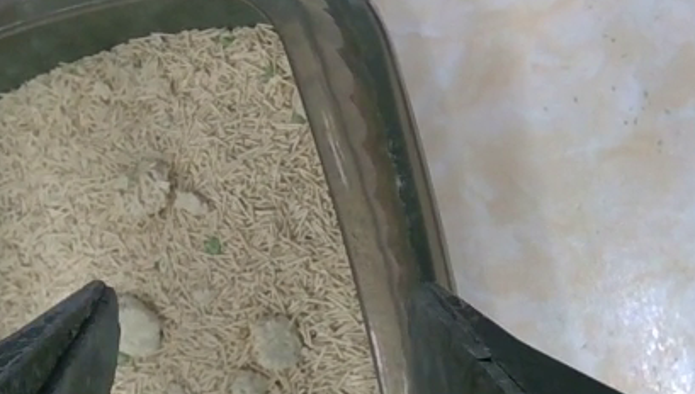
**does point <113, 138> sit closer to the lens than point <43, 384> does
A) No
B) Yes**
A) No

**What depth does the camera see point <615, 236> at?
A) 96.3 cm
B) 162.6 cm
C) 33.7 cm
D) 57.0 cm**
C) 33.7 cm

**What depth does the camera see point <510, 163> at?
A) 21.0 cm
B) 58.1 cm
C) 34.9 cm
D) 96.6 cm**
C) 34.9 cm

